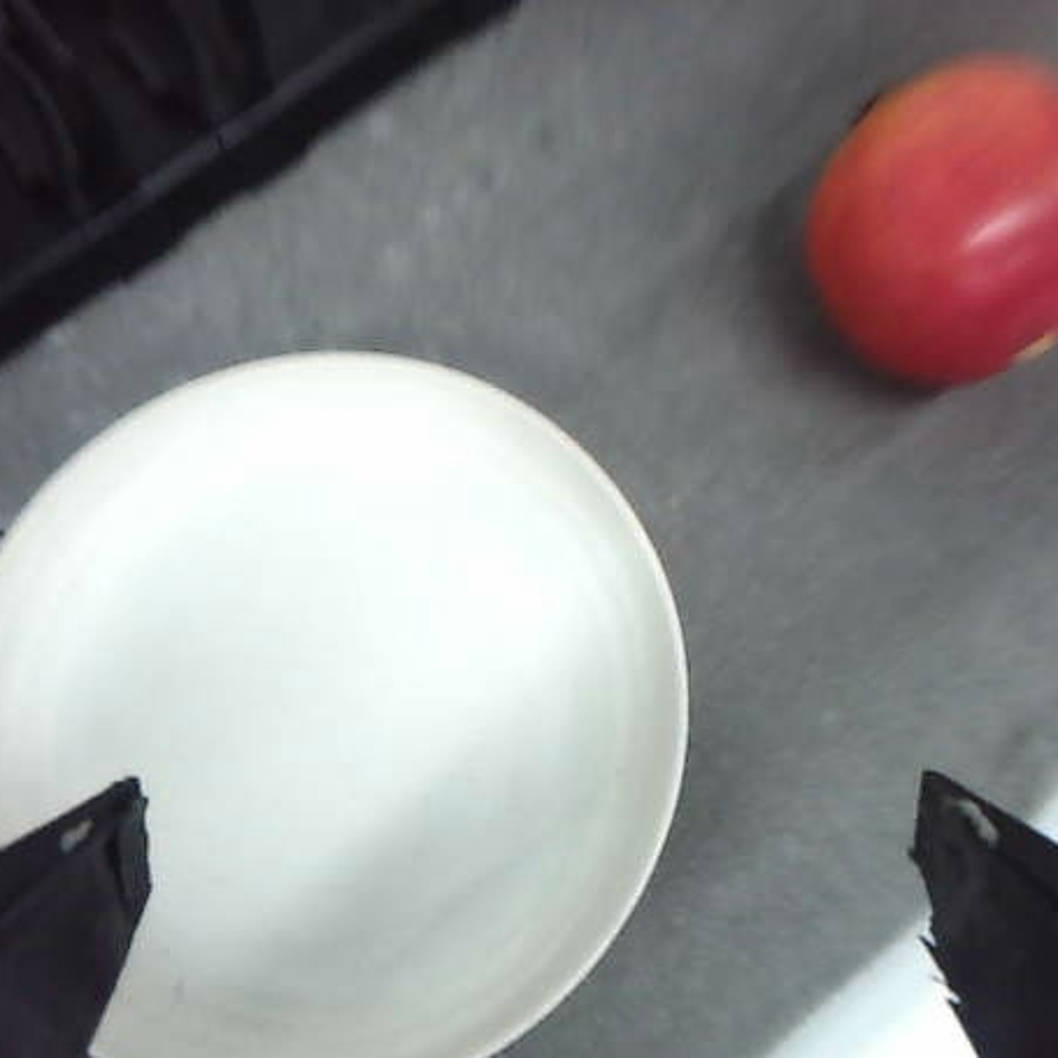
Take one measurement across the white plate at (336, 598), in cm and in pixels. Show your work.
Physical size ~ 20.6 cm
Opposite edges: (107, 431), (536, 1019)
Size in pixels = sqrt((536 - 107)**2 + (1019 - 431)**2) = 728 px
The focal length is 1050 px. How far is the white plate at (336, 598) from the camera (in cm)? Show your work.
Depth = focal length * physical size / size in pixels = 1050 * 20.6 / 728 = 29.7 cm
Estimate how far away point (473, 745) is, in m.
0.301
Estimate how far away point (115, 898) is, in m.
0.110
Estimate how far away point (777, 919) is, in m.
0.288
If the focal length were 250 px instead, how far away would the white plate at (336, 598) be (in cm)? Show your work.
Depth = focal length * physical size / size in pixels = 250 * 20.6 / 728 = 7.1 cm
